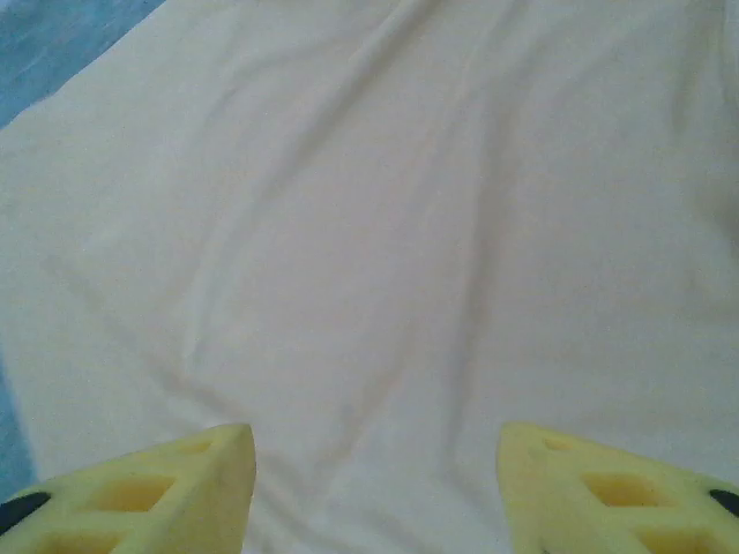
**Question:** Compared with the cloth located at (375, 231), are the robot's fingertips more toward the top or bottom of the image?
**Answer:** Bottom.

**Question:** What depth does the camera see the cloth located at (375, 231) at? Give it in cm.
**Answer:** About 24.6 centimeters.

